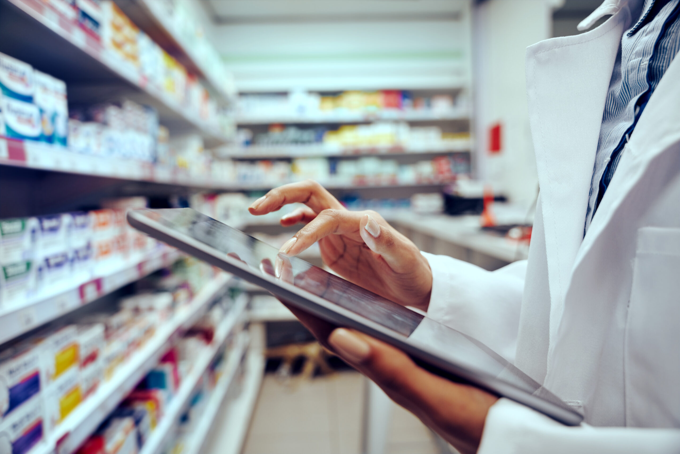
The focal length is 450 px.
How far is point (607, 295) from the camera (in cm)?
26.3
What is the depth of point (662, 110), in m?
0.236
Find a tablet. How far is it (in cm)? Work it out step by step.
Position in the image: (349, 307)
Edges: (131, 211), (580, 416)
Apparent size = √((580 - 131)² + (416 - 211)²) = 494 px
Physical size ≈ 24.0 cm
Distance from the camera = focal length × physical size / apparent size = 450 × 24.0 / 494 = 21.9 cm
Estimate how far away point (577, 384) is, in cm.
25.8
